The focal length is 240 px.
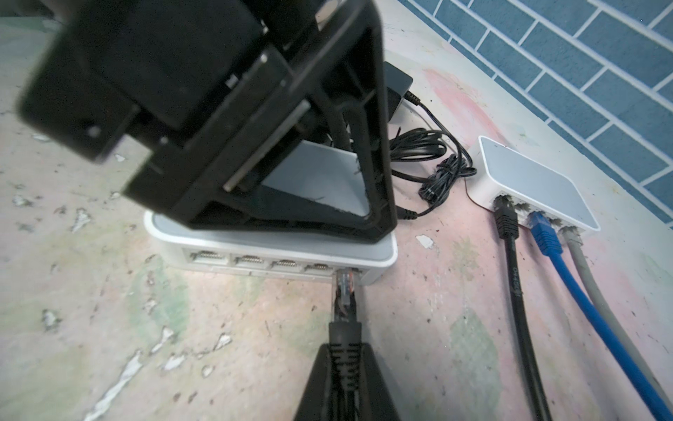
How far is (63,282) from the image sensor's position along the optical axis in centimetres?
8.6

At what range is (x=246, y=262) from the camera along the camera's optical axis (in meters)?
0.101

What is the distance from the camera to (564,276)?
15.4 centimetres

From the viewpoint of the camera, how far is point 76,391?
0.241 feet

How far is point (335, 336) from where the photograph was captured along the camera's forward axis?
0.091m

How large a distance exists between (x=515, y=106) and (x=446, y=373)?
1.420ft

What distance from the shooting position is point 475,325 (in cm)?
13.5

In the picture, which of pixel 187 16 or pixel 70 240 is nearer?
pixel 187 16

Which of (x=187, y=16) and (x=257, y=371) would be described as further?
(x=257, y=371)

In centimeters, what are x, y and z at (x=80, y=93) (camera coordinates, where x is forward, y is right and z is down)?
(4.3, -4.8, -2.2)

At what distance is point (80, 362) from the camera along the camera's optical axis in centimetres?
7.7

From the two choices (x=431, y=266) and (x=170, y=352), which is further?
(x=431, y=266)

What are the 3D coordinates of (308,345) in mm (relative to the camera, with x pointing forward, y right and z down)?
(100, -14, 50)

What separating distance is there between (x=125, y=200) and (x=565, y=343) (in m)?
0.259

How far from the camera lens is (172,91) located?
4.7cm

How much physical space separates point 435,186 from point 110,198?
184 mm

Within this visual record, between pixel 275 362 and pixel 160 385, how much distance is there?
3.8 centimetres

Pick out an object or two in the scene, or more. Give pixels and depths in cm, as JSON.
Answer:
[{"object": "plug", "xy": [346, 292], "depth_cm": 9.9}, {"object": "floral counter", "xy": [109, 328], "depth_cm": 8.3}]
